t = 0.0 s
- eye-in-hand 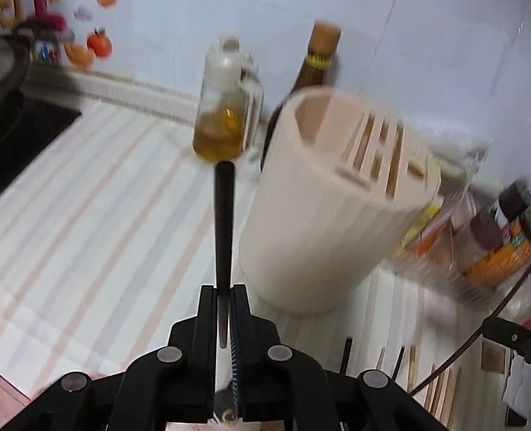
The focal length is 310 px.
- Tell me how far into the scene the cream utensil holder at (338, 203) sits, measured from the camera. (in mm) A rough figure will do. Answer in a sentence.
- Along the camera's viewing axis, the cream utensil holder at (338, 203) is 204mm out.
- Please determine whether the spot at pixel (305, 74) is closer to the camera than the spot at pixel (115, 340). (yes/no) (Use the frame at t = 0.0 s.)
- no
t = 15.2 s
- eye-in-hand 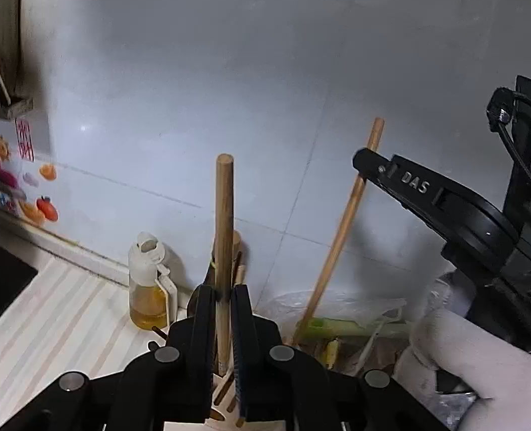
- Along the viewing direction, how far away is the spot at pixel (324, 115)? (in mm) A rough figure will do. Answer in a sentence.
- From where the picture was taken, the spot at pixel (324, 115) is about 317mm away.
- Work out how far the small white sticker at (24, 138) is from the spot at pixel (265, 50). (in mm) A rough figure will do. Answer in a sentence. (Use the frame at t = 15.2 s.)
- A straight line from the small white sticker at (24, 138) to the spot at pixel (265, 50) would be 438mm long.
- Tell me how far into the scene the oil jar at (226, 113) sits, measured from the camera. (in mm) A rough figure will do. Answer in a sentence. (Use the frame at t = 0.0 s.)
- The distance from the camera to the oil jar at (226, 113) is 397mm.
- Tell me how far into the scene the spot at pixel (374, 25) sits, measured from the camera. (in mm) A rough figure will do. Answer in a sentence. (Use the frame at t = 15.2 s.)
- The depth of the spot at pixel (374, 25) is 252mm.
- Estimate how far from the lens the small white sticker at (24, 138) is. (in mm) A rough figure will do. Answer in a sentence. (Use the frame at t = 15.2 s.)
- The estimated depth of the small white sticker at (24, 138) from the camera is 404mm.
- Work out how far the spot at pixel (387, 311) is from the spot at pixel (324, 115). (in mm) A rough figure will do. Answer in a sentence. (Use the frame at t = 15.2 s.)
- A string stretched from the spot at pixel (387, 311) to the spot at pixel (324, 115) would measure 315mm.
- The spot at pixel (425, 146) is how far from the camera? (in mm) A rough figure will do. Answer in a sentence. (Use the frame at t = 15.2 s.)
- The distance between the lens and the spot at pixel (425, 146) is 312mm.
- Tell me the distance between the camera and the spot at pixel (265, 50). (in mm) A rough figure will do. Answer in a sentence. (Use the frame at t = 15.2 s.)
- The spot at pixel (265, 50) has a depth from the camera of 287mm.
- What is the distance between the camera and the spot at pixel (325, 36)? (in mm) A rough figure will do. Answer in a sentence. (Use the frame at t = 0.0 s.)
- The distance between the lens and the spot at pixel (325, 36) is 296mm.
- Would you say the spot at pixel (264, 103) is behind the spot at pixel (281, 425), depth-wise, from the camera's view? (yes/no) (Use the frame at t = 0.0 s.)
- yes
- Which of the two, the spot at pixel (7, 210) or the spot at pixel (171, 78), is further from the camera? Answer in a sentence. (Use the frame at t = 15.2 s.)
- When the spot at pixel (7, 210) and the spot at pixel (171, 78) are compared by camera distance, the farther is the spot at pixel (7, 210).
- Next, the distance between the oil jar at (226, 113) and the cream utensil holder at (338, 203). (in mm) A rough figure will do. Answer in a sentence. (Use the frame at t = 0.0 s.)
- From the oil jar at (226, 113) to the cream utensil holder at (338, 203) it is 253mm.
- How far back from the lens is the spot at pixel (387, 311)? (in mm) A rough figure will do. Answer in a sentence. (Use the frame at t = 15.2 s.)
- The spot at pixel (387, 311) is at a depth of 445mm.
